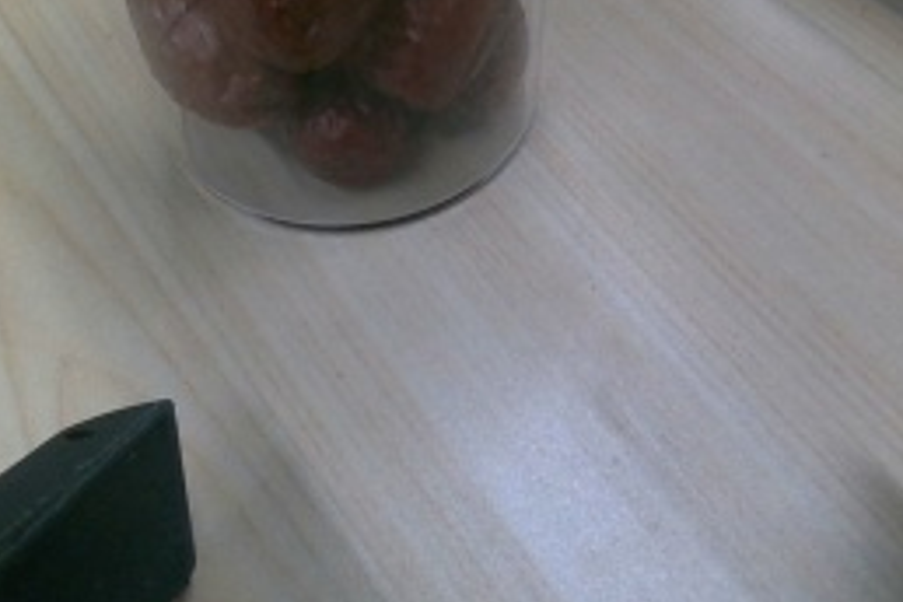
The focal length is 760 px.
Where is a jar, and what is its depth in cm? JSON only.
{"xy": [344, 71], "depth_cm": 10.0}
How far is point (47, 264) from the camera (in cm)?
11.7
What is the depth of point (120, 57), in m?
0.14
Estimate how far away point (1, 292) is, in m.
0.12
